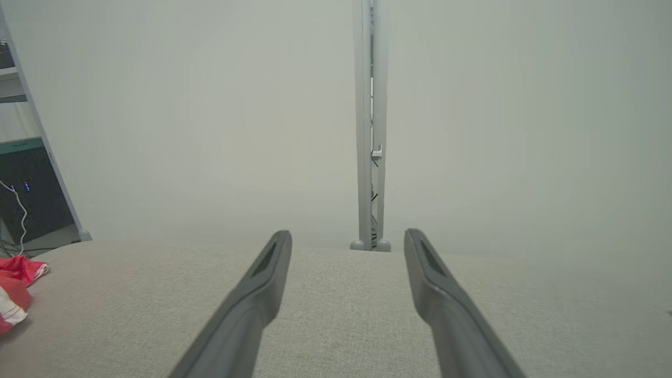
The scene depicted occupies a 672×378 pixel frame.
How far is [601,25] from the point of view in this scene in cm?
54.1

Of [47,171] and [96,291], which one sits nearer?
[96,291]

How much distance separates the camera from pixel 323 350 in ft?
0.886

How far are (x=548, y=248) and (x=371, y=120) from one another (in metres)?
0.559

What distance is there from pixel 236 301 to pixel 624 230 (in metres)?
0.918

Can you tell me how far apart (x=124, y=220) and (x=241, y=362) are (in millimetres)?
1104

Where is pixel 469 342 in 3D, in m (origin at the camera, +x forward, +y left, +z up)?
(0.060, -0.030, -0.035)

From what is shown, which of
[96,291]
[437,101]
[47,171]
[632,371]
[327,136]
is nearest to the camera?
[632,371]

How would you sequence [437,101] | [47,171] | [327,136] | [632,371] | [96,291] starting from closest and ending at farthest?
[632,371], [96,291], [437,101], [327,136], [47,171]

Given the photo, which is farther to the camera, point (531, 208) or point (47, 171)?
point (47, 171)

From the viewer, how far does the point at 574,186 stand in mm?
633

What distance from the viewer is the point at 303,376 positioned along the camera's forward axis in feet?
0.796

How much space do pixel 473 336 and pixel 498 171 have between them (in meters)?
0.703

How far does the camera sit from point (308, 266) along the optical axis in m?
0.430

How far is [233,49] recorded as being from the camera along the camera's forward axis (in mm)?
701

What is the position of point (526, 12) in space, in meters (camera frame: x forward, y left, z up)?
(0.565, -0.380, 0.353)

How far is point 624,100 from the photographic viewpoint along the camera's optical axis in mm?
565

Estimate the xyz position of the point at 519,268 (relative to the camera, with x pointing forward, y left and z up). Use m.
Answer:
(0.412, -0.282, -0.121)

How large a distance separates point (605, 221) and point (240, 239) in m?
0.975

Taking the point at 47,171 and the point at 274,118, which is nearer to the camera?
the point at 274,118

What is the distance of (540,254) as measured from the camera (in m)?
0.695

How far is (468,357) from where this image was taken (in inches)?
2.24

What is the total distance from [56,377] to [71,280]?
0.721 ft
